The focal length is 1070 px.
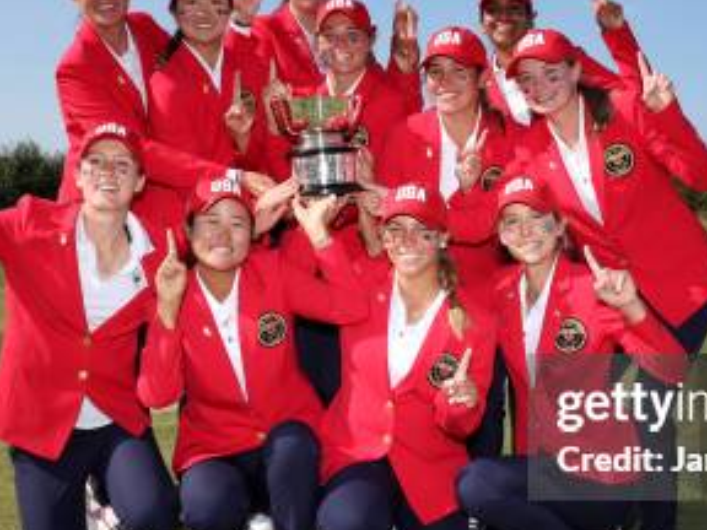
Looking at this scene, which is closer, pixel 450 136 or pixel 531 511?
pixel 531 511

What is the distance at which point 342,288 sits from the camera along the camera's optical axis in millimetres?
5061

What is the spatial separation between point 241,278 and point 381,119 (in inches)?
51.7

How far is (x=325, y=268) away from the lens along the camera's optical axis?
16.7 ft

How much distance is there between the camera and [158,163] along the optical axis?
538 cm

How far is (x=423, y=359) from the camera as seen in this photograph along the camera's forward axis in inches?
190

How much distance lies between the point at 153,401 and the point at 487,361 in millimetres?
1526

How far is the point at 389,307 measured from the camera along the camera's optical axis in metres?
4.99

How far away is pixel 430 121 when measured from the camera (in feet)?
18.1

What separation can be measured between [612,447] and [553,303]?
2.29ft

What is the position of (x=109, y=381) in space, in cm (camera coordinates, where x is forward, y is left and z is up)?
(517, 116, -56)

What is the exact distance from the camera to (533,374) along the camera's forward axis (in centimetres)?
493

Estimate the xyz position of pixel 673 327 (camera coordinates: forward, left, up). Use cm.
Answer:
(507, -153, -30)

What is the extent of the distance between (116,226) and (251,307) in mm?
769

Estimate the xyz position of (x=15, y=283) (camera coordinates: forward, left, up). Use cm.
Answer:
(509, 158, -9)

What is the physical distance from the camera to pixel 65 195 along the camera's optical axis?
551 cm

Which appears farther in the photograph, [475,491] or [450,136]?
[450,136]

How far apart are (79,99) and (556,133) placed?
7.95 feet

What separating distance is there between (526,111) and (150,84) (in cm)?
198

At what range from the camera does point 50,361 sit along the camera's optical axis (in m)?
5.07
